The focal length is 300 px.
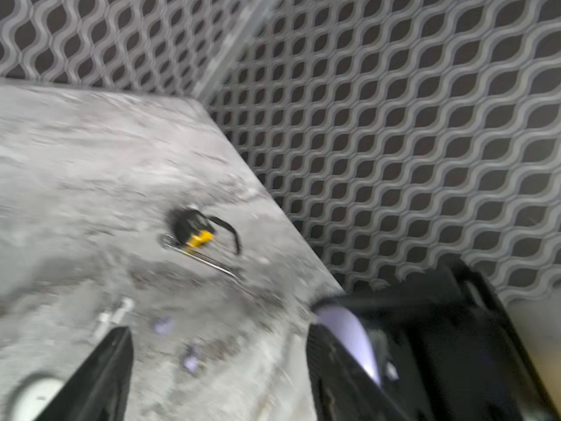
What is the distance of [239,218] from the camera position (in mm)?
658

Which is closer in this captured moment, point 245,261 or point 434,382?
point 434,382

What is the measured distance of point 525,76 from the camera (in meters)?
0.615

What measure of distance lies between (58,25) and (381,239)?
80.3 centimetres

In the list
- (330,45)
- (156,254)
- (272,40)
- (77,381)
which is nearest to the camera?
(77,381)

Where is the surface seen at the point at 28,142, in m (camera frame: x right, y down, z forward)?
(-0.375, -0.092, 0.372)

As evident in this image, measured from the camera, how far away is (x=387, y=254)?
79.2cm

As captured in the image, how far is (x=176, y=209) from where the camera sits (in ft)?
1.734

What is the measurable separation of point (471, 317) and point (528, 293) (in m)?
0.632

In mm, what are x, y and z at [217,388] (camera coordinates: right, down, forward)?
(-87, 215, 406)

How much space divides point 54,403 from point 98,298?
33.9 cm

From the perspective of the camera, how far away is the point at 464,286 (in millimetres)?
203

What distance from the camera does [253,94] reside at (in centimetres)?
84.7

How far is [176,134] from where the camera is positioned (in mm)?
664

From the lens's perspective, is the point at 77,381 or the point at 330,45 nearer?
the point at 77,381

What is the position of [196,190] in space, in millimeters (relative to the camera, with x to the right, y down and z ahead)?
(-179, -41, 604)

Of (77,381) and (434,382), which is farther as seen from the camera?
(434,382)

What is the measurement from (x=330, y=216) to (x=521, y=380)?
657mm

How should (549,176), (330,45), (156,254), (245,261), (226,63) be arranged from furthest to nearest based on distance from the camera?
(226,63), (330,45), (549,176), (245,261), (156,254)

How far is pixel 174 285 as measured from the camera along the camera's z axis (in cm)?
44.0

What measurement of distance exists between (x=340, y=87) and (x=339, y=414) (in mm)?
752

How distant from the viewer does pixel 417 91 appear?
0.686 m

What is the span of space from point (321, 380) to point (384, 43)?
29.50 inches
